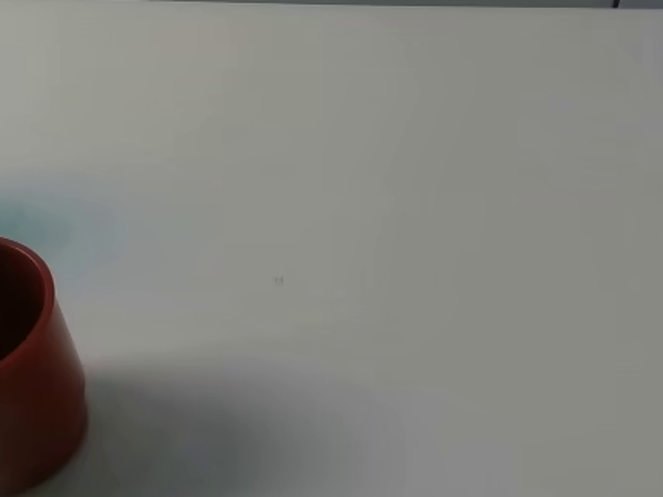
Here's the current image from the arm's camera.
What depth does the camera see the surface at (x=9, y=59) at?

Close to 52.4 cm.

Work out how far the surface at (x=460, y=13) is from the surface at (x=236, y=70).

13.6 cm or so.

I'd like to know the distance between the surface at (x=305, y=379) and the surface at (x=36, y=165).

Around 18.9 cm, point to point.

